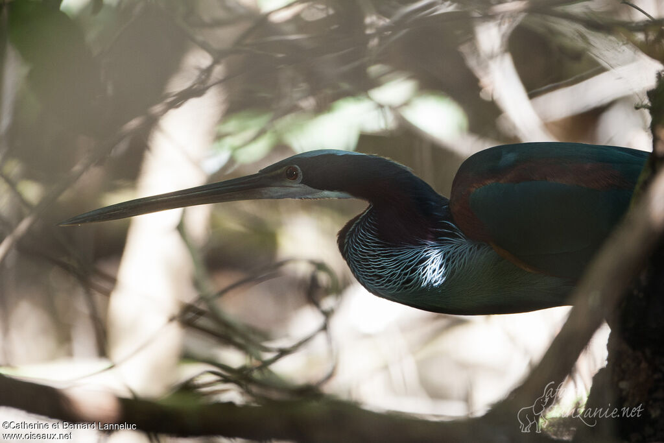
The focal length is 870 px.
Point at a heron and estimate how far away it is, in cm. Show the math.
Pixel: (454, 238)
Edges: (64, 222), (614, 222)
Span in pixels = 614 - 64 = 550 px
Real span ≈ 37.5 cm
Distance = focal length × real span / span in pixels = 870 × 37.5 / 550 = 59.3 cm
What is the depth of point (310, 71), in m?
0.739
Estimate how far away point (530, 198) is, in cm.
57.1
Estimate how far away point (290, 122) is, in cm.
74.6
